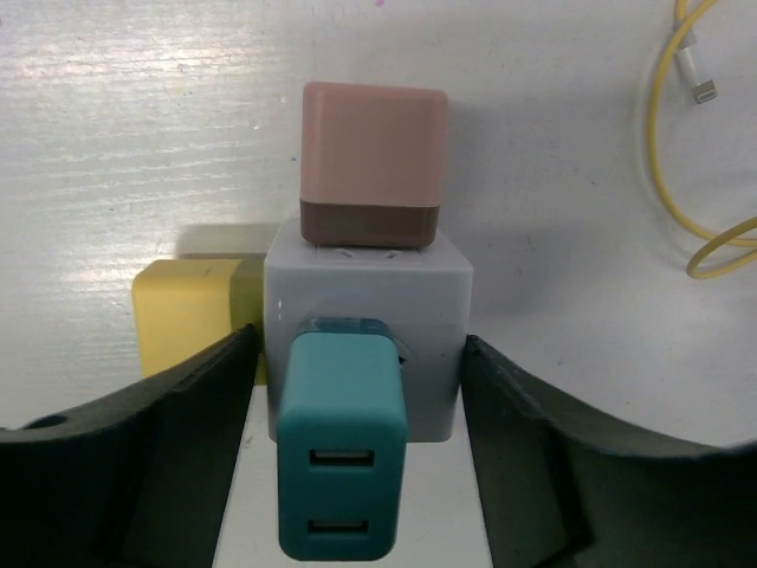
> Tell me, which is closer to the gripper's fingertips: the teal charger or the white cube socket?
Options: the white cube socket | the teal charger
the white cube socket
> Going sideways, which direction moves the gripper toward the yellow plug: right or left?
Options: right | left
left
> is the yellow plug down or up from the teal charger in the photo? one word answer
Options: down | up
up
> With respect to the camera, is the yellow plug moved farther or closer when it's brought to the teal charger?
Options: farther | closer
closer
